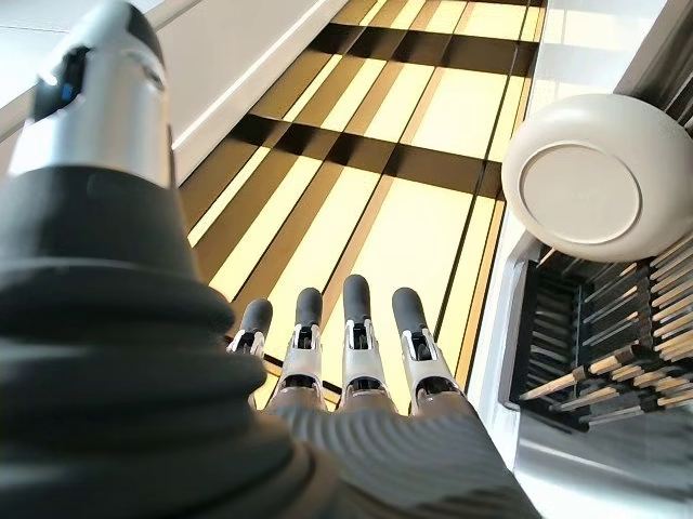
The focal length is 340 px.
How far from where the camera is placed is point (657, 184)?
29.3 cm

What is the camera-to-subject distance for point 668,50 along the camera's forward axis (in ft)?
0.809

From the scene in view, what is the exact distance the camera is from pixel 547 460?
0.391m

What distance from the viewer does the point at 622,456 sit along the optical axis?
37.6cm

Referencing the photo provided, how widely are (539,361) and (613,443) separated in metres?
0.106

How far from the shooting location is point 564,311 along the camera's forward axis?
45.1 centimetres

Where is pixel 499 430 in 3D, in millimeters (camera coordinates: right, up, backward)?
(213, -231, -417)

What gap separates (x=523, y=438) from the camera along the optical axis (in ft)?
1.328

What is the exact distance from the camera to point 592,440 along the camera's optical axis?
38.9cm

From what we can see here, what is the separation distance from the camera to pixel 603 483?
1.212 ft

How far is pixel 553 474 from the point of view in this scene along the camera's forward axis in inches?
15.10

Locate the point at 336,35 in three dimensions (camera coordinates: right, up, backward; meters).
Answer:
(0.045, 0.732, -1.216)

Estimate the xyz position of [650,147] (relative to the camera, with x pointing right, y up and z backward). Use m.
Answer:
(0.273, 0.078, -0.287)
